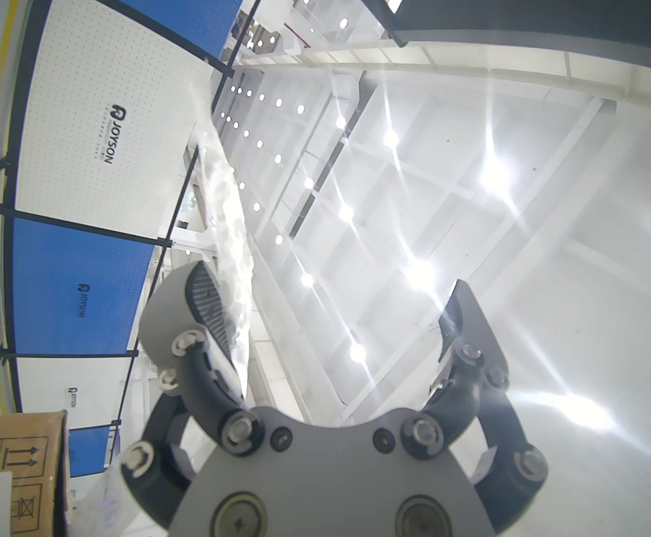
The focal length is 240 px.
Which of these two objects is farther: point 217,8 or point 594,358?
point 594,358

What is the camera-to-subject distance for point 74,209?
1.666 meters

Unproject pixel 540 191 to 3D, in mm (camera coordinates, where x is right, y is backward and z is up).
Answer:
(3494, -3936, 1295)

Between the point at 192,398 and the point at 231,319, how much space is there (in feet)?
0.138

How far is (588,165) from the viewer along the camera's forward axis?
136.86 inches

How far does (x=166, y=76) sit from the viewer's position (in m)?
1.527

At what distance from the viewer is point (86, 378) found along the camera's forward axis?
241.2cm

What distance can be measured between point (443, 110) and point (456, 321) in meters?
6.421

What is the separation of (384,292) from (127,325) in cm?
462.9

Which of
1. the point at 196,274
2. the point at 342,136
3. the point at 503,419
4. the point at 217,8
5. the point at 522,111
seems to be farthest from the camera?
the point at 342,136

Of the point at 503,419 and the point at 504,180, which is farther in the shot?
the point at 504,180

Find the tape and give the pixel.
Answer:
(226, 224)

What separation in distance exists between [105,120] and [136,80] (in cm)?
33.3

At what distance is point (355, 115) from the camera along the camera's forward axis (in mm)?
6622

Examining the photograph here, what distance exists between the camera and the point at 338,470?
0.051 meters

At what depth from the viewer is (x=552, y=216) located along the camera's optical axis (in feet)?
12.492

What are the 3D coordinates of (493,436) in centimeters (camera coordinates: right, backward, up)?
(4.8, -7.0, -5.1)

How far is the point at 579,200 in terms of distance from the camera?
357.4 centimetres
